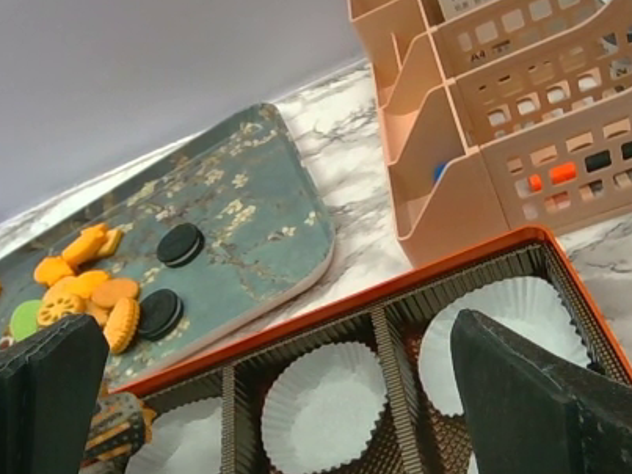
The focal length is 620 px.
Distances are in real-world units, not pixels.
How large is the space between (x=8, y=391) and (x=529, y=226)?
0.972 feet

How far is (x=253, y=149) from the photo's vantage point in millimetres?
652

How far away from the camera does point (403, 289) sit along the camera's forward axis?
0.37 meters

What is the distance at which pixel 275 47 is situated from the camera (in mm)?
683

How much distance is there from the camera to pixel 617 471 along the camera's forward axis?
72 mm

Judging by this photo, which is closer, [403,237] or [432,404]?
[432,404]

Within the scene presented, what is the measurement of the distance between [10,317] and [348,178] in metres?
0.40

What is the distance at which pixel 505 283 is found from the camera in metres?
0.36

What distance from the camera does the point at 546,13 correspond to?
46.3 cm

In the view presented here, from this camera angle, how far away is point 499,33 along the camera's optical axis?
18.66 inches

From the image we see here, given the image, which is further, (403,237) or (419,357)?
(403,237)

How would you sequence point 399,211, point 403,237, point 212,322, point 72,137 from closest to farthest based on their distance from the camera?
1. point 403,237
2. point 399,211
3. point 212,322
4. point 72,137

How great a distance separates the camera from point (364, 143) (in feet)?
1.89

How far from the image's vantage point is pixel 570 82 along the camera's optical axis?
42.0cm

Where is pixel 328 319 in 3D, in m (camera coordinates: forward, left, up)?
(0.379, -0.008, -0.051)

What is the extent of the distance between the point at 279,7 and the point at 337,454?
0.47m

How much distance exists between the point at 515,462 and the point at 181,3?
63.8 cm

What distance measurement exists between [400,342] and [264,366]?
91mm

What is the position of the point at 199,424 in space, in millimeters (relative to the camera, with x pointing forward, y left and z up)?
(419, 80, -129)

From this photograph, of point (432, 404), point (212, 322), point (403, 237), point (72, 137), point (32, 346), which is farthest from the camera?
point (72, 137)

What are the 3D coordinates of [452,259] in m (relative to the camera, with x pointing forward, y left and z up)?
(0.358, -0.079, -0.013)

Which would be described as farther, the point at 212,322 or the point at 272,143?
the point at 272,143

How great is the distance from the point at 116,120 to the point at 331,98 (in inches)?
10.83
